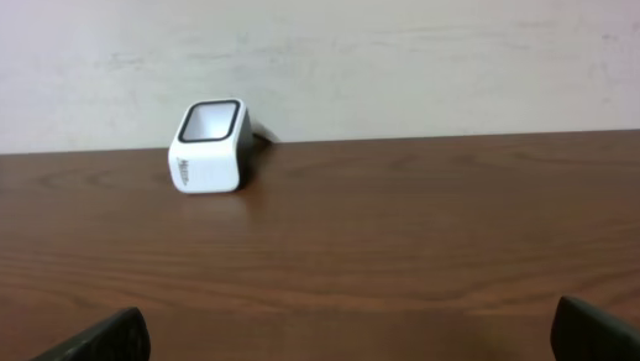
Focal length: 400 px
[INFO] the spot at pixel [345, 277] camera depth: 13.6 in
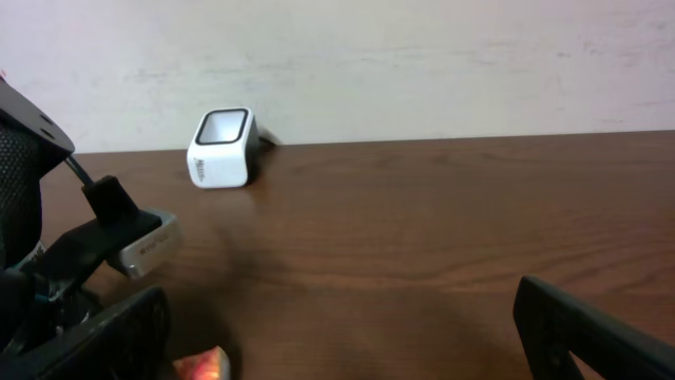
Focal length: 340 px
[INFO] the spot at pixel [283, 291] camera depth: 12.6 in
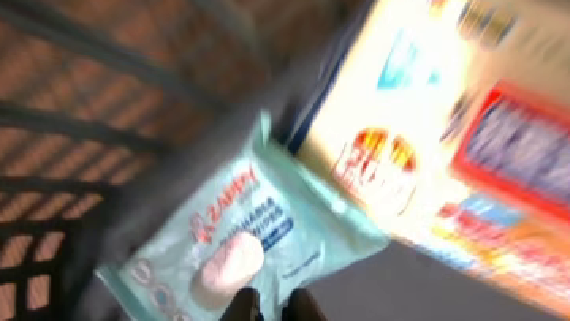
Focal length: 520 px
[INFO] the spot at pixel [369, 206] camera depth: 9.4 in
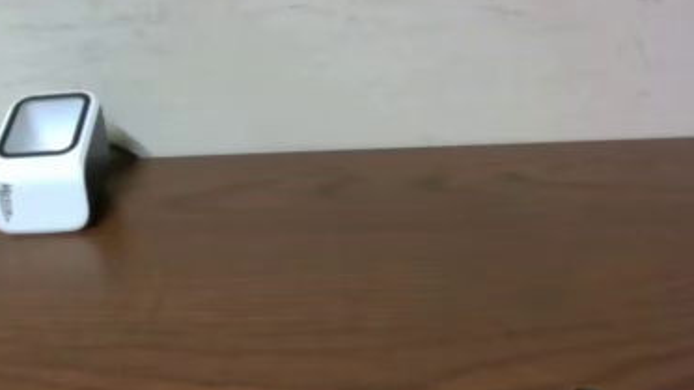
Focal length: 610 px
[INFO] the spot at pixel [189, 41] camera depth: 21.9 in
